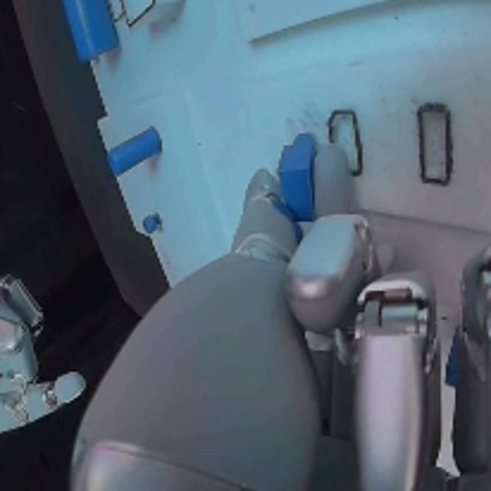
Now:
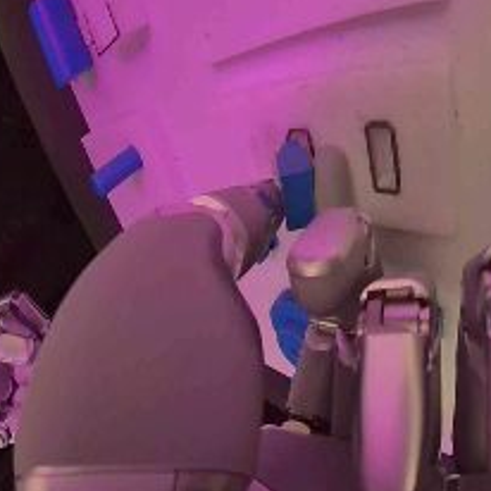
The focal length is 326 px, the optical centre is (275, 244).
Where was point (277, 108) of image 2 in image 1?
[323, 87]
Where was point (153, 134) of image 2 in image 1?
[177, 115]
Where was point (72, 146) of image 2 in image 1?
[85, 129]
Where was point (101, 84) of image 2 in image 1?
[124, 63]
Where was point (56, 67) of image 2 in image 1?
[80, 41]
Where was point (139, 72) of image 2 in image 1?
[169, 49]
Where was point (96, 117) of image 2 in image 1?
[115, 99]
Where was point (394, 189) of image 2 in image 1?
[443, 179]
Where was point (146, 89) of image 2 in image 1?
[175, 67]
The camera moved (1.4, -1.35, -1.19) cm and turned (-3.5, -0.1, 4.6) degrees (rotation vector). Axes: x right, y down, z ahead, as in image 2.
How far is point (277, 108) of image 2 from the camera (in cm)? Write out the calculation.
Match in image 1: (323, 87)
Lens distortion: too large to triangulate
Depth ≈ 13.3 cm
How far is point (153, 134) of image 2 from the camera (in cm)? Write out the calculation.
Match in image 1: (177, 115)
Lens distortion: too large to triangulate
Depth ≈ 20.3 cm
